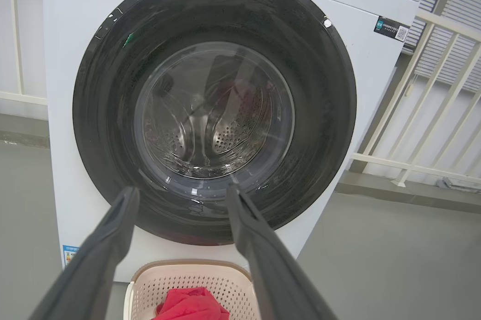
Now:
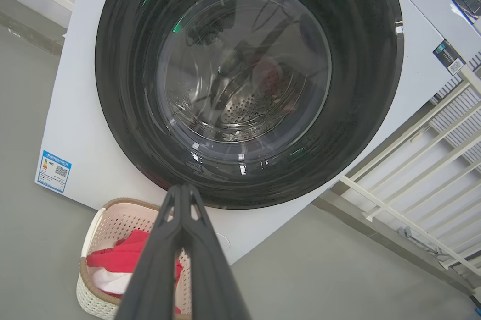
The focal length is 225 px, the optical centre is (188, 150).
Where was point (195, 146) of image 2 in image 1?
[194, 191]
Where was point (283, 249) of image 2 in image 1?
[327, 250]
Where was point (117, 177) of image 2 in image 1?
[136, 245]
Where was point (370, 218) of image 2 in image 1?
[402, 183]
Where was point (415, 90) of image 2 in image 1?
[374, 68]
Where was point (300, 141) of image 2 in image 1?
[289, 153]
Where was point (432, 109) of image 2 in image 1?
[411, 60]
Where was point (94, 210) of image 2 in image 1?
[125, 285]
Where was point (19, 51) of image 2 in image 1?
[17, 154]
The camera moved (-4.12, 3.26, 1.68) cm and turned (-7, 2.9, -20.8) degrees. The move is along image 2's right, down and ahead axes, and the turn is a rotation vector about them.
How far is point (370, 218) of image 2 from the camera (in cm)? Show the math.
Match in image 1: (402, 183)
Lens distortion: too large to triangulate
Estimated depth ≈ 109.4 cm
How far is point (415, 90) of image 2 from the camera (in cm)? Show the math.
Match in image 1: (374, 68)
Lens distortion: too large to triangulate
Estimated depth ≈ 34.0 cm
